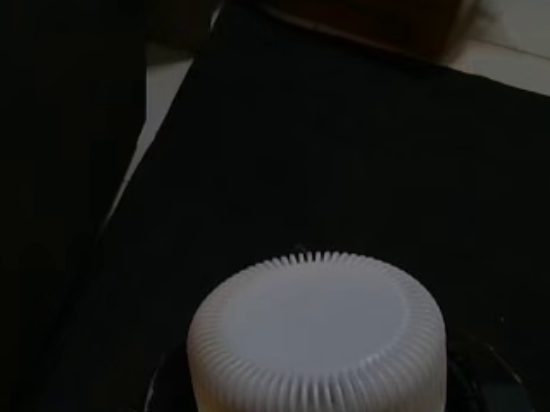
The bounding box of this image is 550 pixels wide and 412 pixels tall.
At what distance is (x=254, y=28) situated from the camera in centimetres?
116.0

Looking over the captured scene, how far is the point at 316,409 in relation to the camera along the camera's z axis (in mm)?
67

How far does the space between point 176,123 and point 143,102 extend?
4.03 inches

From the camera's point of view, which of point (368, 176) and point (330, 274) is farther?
point (368, 176)

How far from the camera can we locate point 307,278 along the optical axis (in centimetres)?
8.7

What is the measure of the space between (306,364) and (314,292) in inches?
0.56

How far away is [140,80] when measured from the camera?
866 mm

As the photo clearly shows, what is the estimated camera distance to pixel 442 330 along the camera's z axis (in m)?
0.080

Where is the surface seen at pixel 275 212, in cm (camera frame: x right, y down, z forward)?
(-0.2, 1.0, 92.2)

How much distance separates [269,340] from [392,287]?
0.018 m

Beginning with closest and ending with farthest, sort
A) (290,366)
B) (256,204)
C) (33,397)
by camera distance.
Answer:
(290,366)
(33,397)
(256,204)

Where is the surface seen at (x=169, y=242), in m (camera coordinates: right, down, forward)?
(-0.135, 0.047, 0.875)

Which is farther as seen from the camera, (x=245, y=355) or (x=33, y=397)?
(x=33, y=397)

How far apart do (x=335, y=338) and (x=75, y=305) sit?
30.65 inches

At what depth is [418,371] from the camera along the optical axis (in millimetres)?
71

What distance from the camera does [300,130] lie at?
1025 millimetres

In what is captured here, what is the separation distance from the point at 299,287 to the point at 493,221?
36.62 inches

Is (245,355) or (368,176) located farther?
(368,176)

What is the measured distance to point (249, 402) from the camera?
69 mm

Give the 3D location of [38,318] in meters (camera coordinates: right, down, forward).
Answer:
(-0.249, 0.118, 0.718)

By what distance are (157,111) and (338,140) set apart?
265mm

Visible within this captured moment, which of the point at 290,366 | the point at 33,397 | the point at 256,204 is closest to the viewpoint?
the point at 290,366

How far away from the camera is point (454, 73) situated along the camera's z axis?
3.832ft
